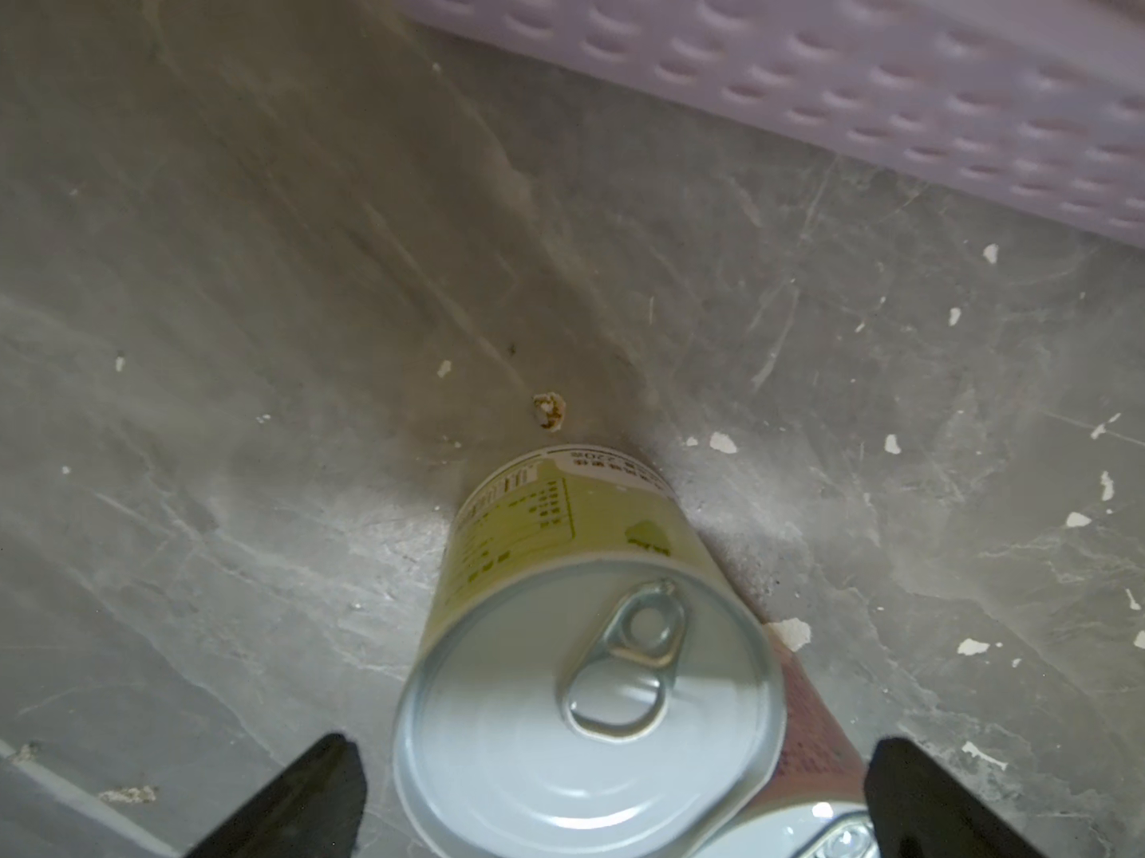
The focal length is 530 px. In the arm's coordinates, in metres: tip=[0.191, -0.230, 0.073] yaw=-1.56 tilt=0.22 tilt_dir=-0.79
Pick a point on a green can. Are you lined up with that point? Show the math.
Green can: at (581, 654)
Where the gripper would land: (599, 728)
Error right in the image: about -0.004 m
Error up in the image: about 0.016 m
Image right, in the arm's axes = (cos(yaw), sin(yaw)) = (cos(-1.56), sin(-1.56)) = (0.011, -1.000)
Image up, in the arm's axes = (-sin(yaw), cos(yaw)) = (1.000, 0.011)
Move = error right * image right + error up * image up = -0.004 * (0.011, -1.000) + 0.016 * (1.000, 0.011) = (0.016, 0.004) m
Goal = tip + move = (0.191, -0.230) + (0.016, 0.004) = (0.207, -0.226) m
Length of the move = sqrt(0.016^2 + 0.004^2) = 0.016 m
Lined up (within 0.02 m)? 0.016 < 0.02, so yes
